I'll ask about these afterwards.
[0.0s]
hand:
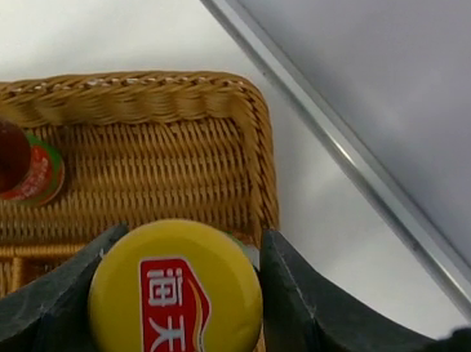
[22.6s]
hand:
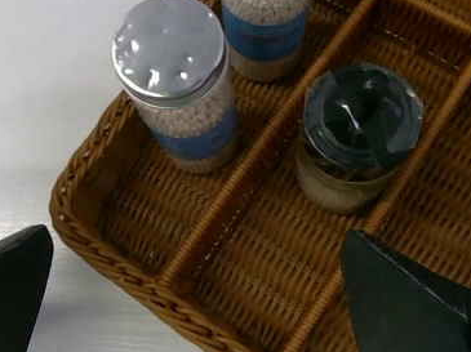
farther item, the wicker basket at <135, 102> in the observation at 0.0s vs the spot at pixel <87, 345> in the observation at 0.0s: The wicker basket at <135, 102> in the observation at 0.0s
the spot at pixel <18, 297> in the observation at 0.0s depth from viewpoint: 9 centimeters
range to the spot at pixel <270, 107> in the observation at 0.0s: 44 centimeters
